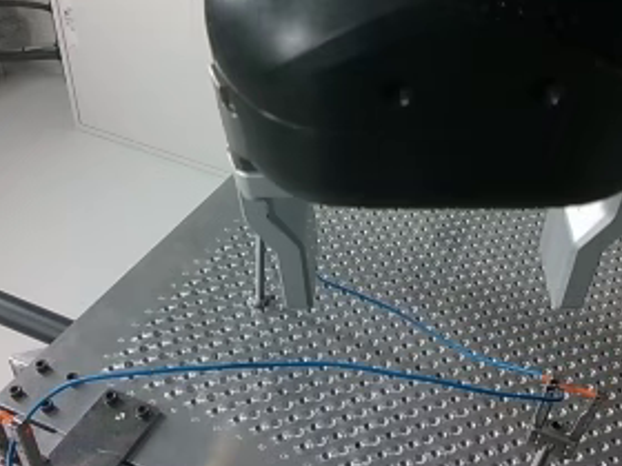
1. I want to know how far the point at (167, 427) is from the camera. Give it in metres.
I'd estimate 0.555 metres.
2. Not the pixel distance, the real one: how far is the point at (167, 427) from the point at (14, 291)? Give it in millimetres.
Roughly 1228 millimetres in a straight line.
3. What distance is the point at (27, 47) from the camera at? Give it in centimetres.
About 232.6 centimetres from the camera.
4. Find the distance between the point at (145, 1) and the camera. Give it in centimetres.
Depth: 175.0 centimetres.
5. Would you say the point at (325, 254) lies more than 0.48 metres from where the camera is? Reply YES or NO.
YES
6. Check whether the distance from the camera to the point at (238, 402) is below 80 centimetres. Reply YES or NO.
YES
